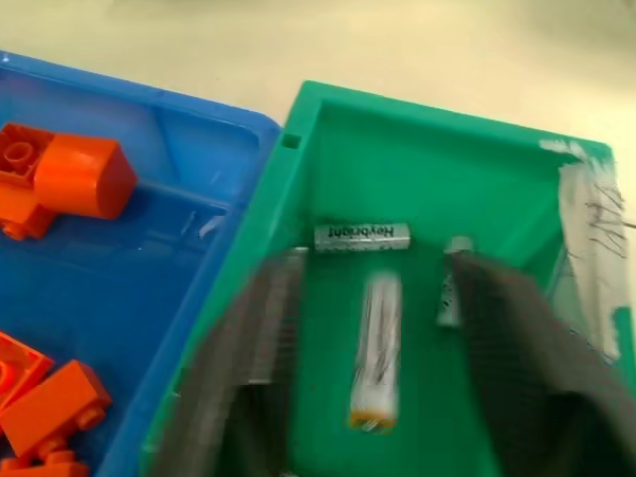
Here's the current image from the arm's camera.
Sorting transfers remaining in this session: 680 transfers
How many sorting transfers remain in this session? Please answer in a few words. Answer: 680 transfers
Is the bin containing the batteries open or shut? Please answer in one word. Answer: Open
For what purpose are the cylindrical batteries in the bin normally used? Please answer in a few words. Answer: Powering small electronic devices
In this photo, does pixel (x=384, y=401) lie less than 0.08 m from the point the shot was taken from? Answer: No.
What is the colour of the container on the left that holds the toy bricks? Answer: The container is blue.
